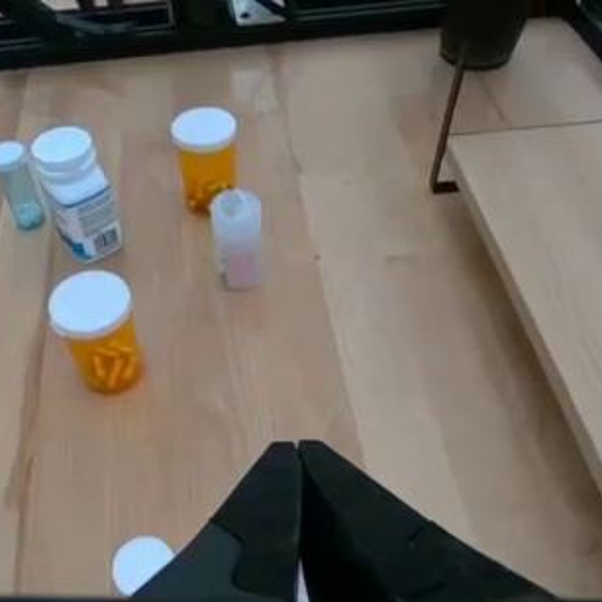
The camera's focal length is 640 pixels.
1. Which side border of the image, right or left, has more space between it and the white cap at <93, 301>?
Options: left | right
right
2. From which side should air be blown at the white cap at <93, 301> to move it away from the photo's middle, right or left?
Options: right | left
right
